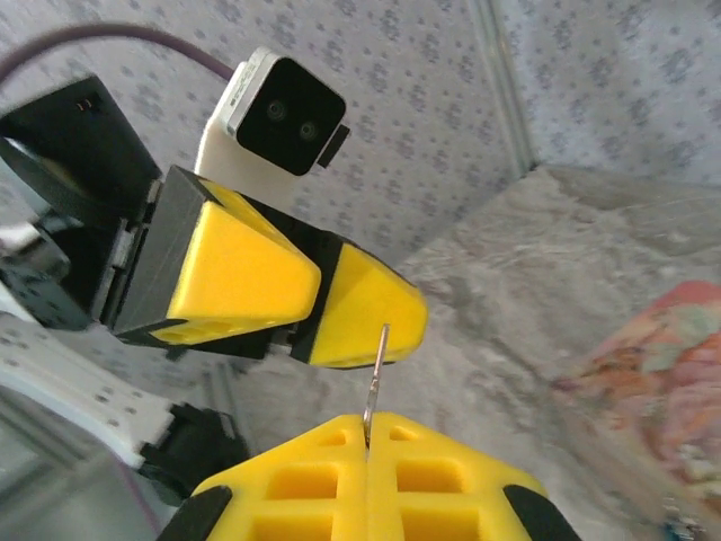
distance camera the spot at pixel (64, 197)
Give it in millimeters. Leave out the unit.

187

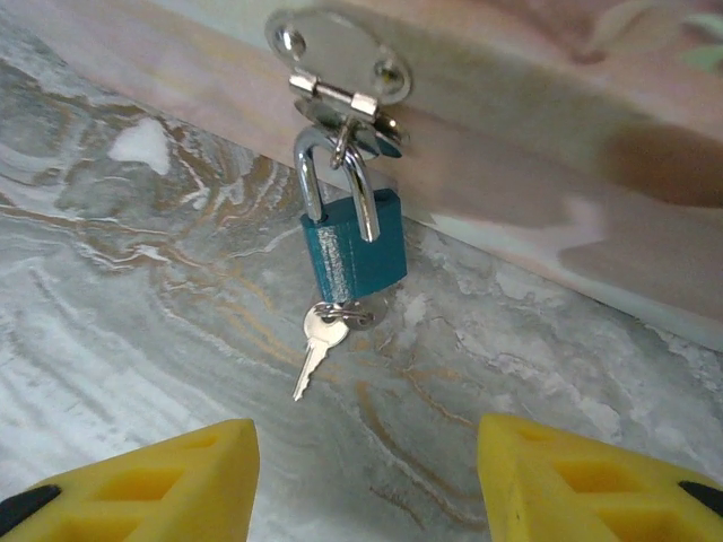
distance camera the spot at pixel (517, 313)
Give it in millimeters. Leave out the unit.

131

